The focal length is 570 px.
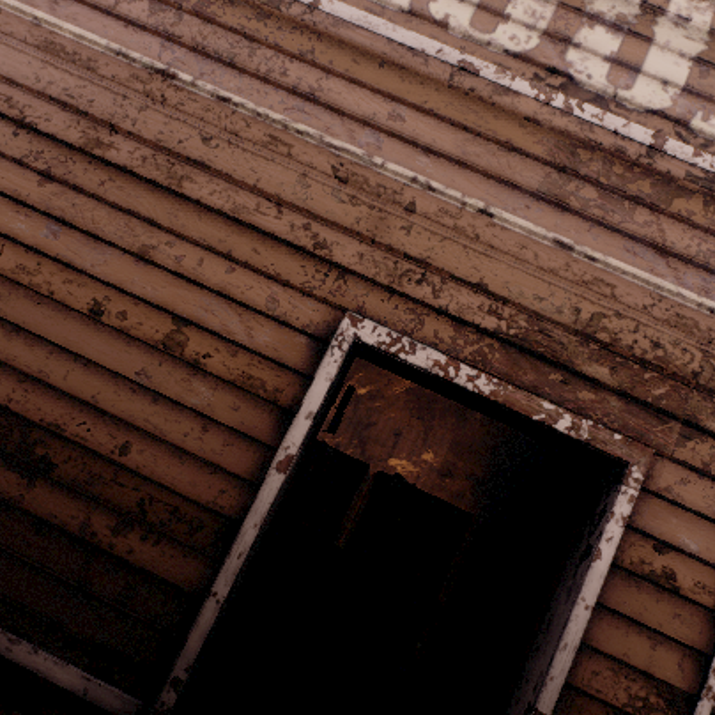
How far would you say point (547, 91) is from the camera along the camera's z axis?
3495 millimetres

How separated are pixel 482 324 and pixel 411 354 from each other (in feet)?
1.52

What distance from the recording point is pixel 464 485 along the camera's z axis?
7650mm

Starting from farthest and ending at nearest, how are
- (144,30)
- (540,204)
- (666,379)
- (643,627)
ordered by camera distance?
(144,30) → (540,204) → (666,379) → (643,627)

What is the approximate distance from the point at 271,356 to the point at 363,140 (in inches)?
54.4

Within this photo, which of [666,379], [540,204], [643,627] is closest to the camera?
[643,627]

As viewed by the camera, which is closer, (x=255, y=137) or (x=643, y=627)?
(x=643, y=627)

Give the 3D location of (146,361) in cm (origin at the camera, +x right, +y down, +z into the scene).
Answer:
(-116, 4, 308)

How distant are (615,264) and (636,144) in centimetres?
76

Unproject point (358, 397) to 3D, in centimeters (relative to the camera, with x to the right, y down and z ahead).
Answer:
(1, 113, 1507)

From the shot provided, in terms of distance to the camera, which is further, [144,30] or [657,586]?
[144,30]

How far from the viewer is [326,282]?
320 cm

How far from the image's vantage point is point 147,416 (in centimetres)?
300

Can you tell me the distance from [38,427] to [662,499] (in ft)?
11.0

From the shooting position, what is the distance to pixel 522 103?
3.48m

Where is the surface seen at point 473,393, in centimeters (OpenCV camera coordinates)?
(60, 20, 296)

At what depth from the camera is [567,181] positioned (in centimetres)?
338

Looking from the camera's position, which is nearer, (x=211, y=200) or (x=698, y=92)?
(x=211, y=200)

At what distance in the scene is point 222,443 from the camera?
2977mm

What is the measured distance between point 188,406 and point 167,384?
6.7 inches

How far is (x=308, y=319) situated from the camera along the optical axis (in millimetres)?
3145

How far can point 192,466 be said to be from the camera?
9.67 ft

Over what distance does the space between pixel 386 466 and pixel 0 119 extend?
40.7 ft
